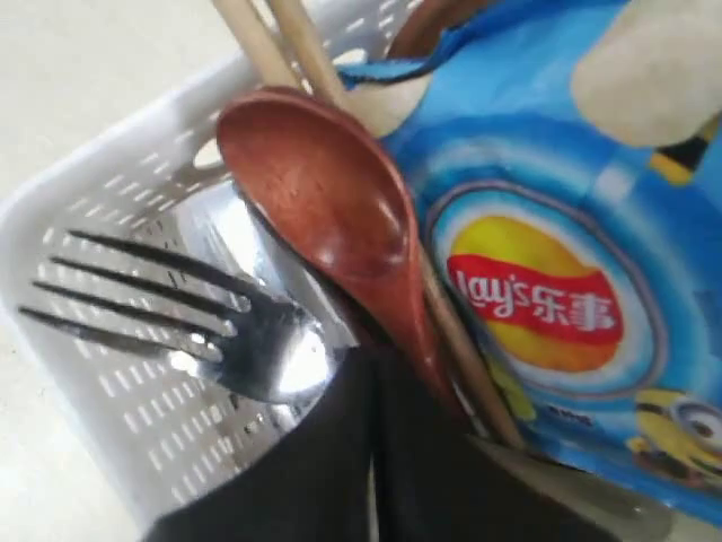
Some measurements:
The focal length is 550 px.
Q1. Is pixel (562,315) farther from the camera than pixel (630,147)?
[A] Yes
[B] No
A1. A

Q2. what is distance of pixel (719,309) to the camera
[A] 6.6 in
[B] 3.5 in
A2. B

Q3. Estimate the camera's range to pixel (703,492).
[A] 4.8 in
[B] 1.6 in
[C] 2.7 in
A3. A

Q4. What distance is pixel (634,463) from the camera at?
[A] 18.0 in
[B] 5.2 in
[C] 9.6 in
A4. B

Q5. Give the depth of pixel (589,385) relative to the camera.
[A] 11.1 in
[B] 17.0 in
[C] 7.3 in
[D] 4.8 in
A5. D

